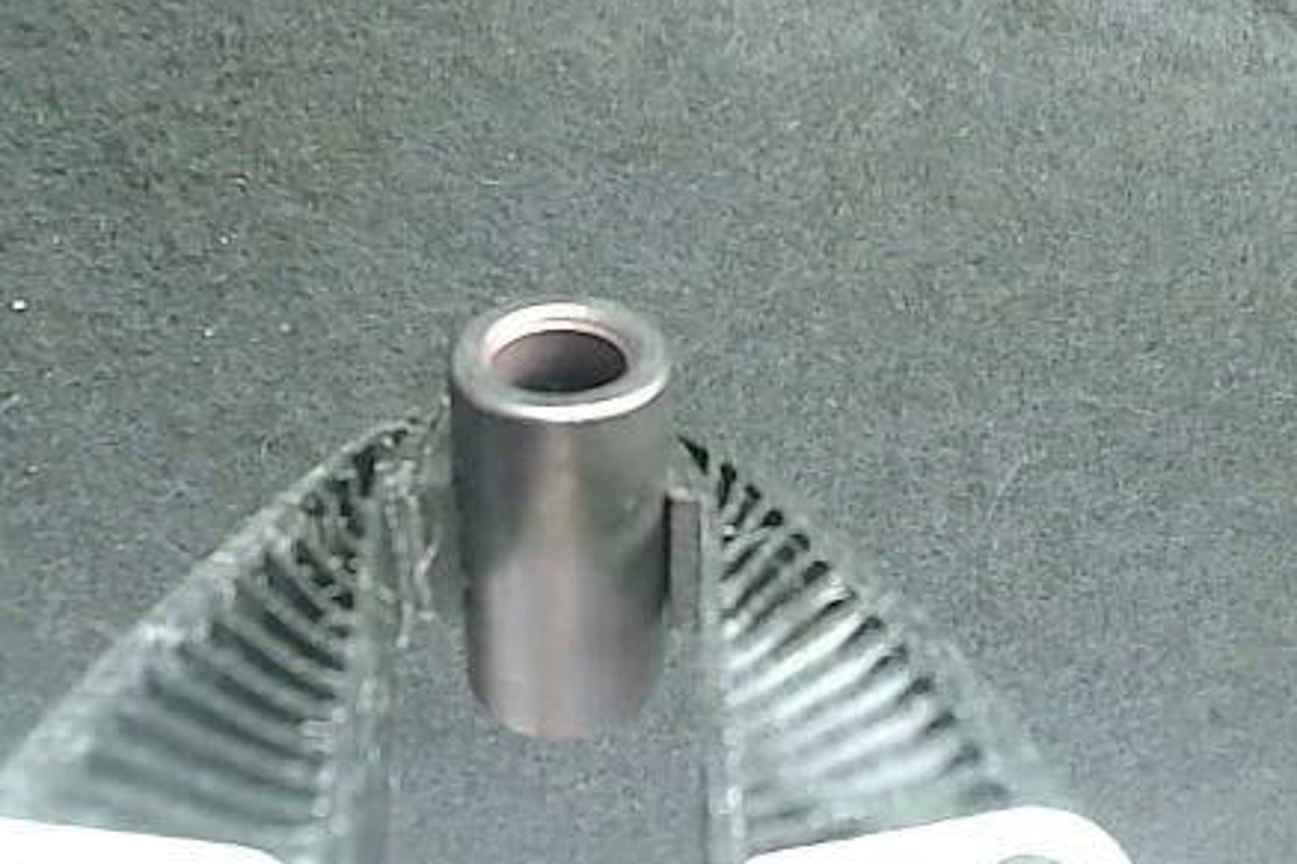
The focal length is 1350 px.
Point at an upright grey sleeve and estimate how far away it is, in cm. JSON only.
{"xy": [559, 538], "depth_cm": 11.3}
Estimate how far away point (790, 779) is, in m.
0.088
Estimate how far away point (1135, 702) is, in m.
0.204
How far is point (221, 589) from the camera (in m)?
0.100
